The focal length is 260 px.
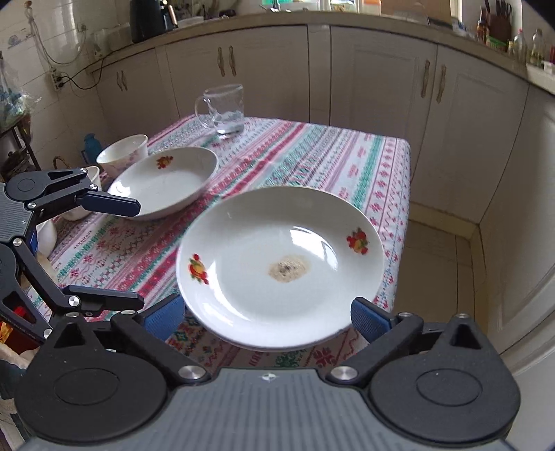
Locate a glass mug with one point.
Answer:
(222,110)

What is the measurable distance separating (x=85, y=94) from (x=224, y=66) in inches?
47.86

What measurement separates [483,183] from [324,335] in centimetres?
106.4

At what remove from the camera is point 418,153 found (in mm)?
855

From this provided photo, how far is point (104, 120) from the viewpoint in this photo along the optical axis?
154.5cm

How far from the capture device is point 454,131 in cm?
70.8

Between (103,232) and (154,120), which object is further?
(154,120)

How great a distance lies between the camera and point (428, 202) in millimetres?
975

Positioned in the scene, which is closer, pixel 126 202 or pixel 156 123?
pixel 126 202

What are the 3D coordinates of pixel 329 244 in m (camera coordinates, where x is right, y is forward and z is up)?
(0.060, 0.253, -0.004)

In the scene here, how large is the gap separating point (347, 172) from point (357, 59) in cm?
67.7

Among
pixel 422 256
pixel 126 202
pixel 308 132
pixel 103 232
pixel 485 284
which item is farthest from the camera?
pixel 422 256

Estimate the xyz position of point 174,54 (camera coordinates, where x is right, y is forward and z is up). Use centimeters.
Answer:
(-47.1, 99.1, 92.6)

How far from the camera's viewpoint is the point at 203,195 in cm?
36.0

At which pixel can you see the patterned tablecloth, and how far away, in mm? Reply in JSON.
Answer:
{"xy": [312, 156], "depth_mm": 413}

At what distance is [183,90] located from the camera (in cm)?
113.9

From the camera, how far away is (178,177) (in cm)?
40.4

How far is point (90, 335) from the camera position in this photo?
6.6cm

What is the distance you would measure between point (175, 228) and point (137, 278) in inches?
3.27
